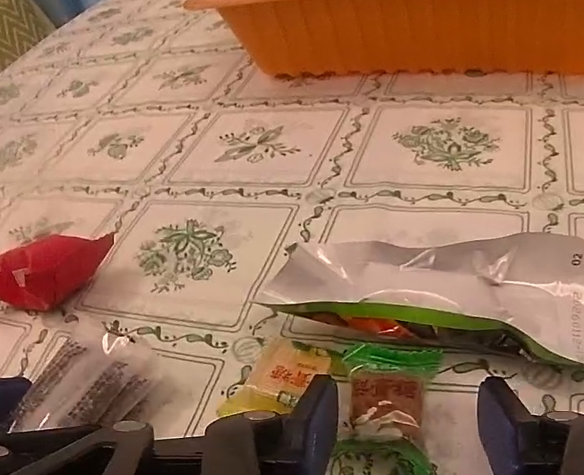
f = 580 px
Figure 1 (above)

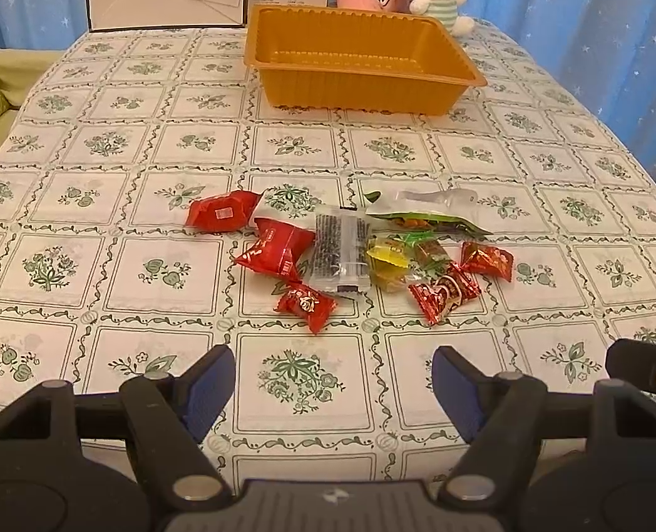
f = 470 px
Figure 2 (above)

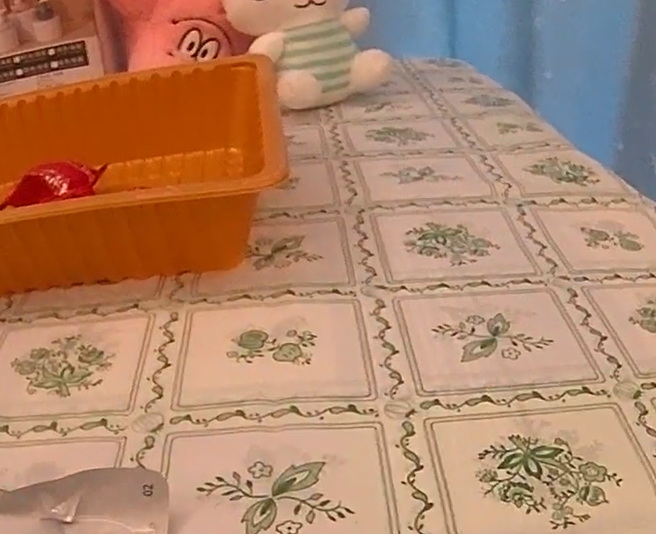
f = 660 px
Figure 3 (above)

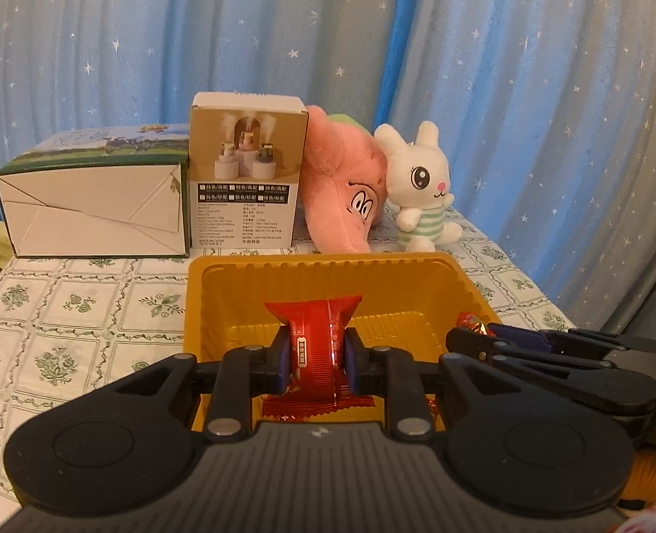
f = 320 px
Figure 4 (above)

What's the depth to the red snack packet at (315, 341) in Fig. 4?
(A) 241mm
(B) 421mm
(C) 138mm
C
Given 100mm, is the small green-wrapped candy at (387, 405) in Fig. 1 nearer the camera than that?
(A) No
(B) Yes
A
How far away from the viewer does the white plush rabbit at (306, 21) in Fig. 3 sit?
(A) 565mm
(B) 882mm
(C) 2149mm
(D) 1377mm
A
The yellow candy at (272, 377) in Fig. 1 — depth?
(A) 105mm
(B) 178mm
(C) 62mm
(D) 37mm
B
